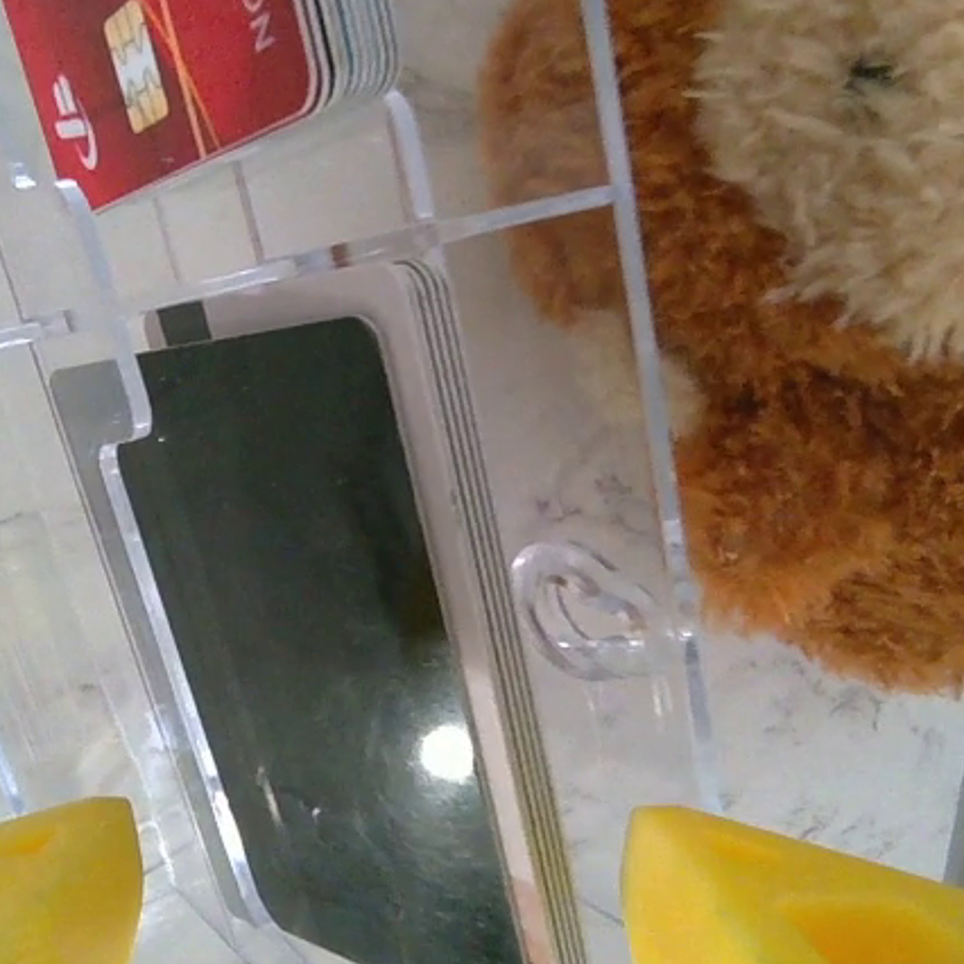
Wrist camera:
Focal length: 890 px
Q: To point my fingers straight at the brown plush toy, up or down in my image?
A: up
B: down
A: A
Q: Tell me whether the brown plush toy is left or right of the end effector.
A: left
B: right
A: B
Q: Still short of the brown plush toy after the jaws advance 27 mm straight ahead?
A: No
B: Yes
A: B
